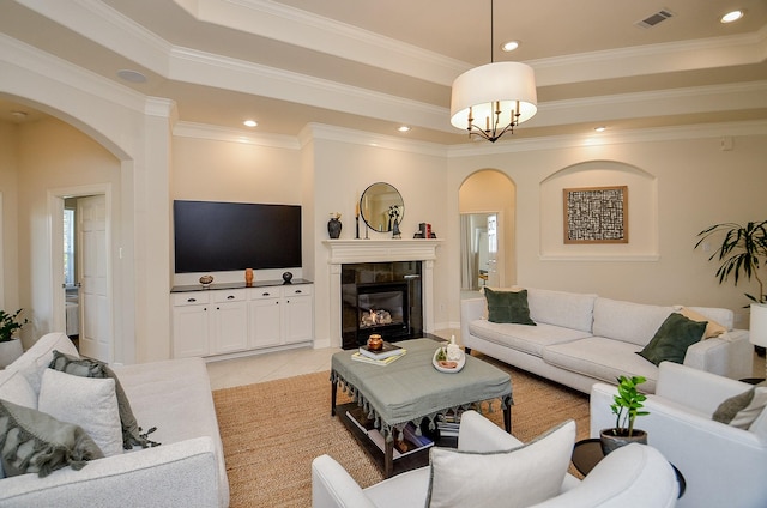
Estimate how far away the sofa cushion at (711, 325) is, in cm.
280.7
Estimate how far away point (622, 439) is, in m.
1.458
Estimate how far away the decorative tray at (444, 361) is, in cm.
256.4
